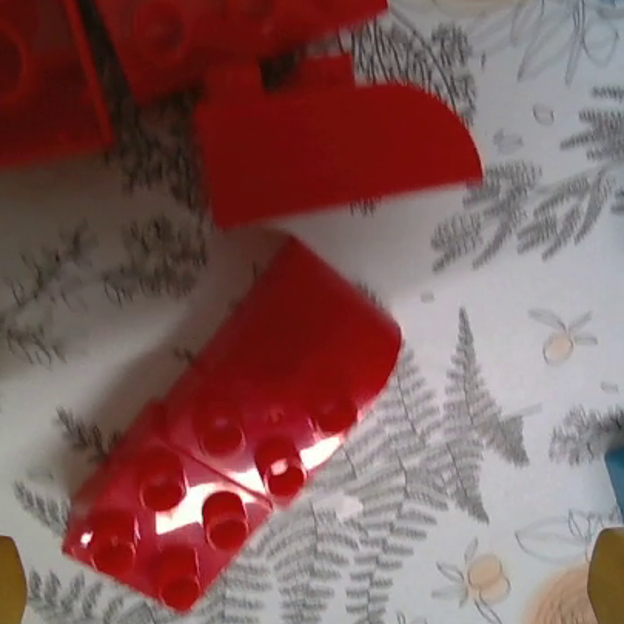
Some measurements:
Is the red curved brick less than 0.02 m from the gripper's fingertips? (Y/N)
N

